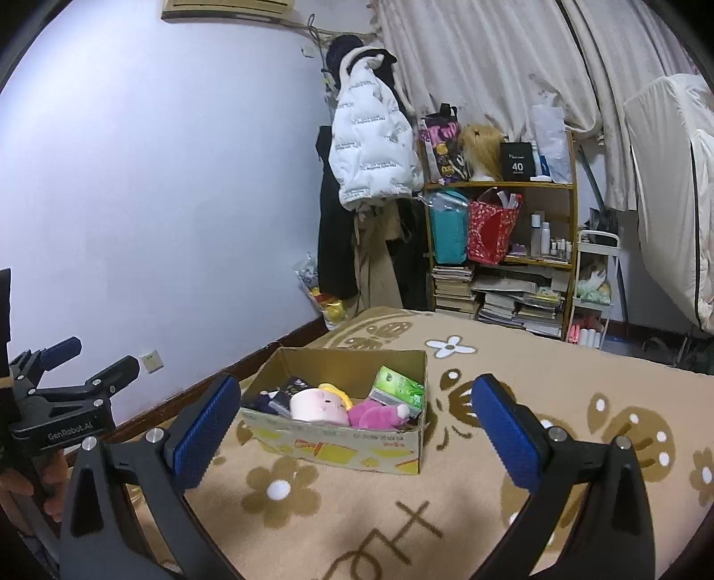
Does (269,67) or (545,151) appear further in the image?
(269,67)

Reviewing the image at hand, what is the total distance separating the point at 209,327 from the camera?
1161 millimetres

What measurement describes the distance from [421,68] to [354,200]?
0.92 metres

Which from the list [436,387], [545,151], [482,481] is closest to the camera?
[482,481]

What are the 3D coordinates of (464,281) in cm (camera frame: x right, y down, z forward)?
(49.8, -6.9, 120.7)

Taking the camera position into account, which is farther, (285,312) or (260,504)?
(285,312)

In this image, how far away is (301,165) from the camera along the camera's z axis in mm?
1356

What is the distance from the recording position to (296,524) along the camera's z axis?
25.3cm

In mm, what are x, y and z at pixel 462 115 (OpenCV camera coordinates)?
(517, -884, 1065)

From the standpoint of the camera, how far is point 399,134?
3.256ft

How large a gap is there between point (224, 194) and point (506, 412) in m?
1.32

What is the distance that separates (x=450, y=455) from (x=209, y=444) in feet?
1.17

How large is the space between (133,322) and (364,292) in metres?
1.13

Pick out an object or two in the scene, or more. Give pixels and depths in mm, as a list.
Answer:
- wooden shelf (567, 222): 992 mm
- white puffer jacket (370, 147): 950 mm
- pink plush toy (375, 415): 331 mm

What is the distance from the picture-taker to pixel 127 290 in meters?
0.86

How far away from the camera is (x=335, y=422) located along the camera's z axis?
1.041 feet

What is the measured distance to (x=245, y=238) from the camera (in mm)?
1223

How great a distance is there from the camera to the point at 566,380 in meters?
0.38
